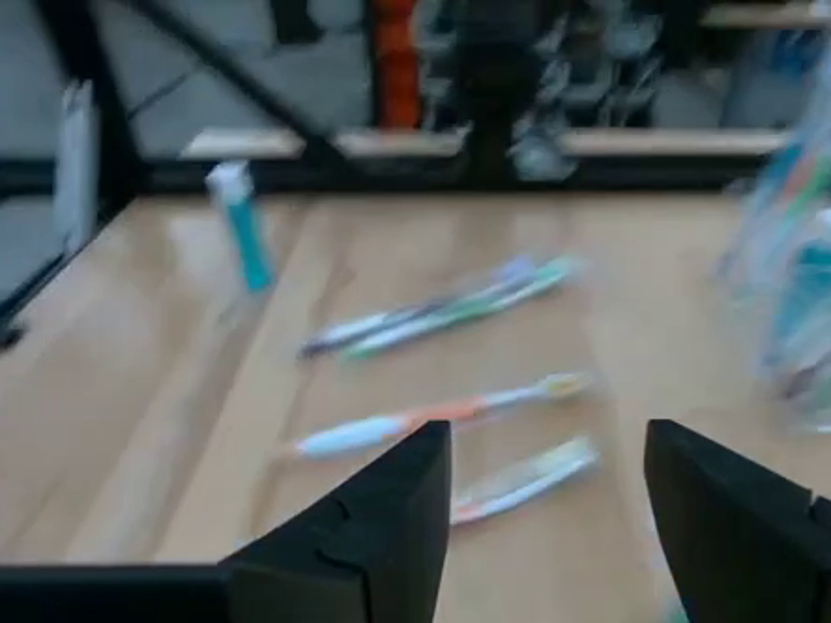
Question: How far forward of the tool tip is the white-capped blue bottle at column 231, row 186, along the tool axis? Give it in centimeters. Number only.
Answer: 34.2

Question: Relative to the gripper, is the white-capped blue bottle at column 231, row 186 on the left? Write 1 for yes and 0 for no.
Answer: 1

